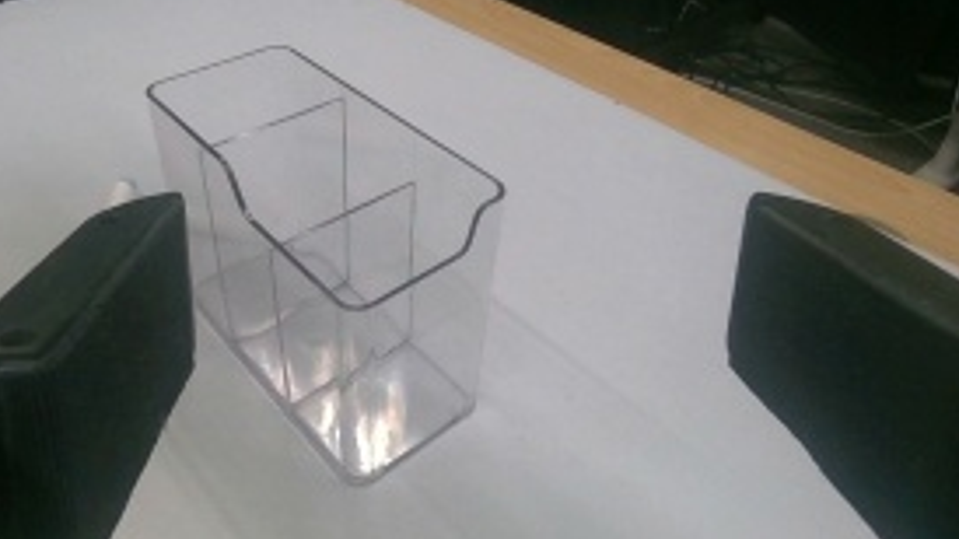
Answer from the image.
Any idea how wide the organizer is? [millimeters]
approximately 157mm

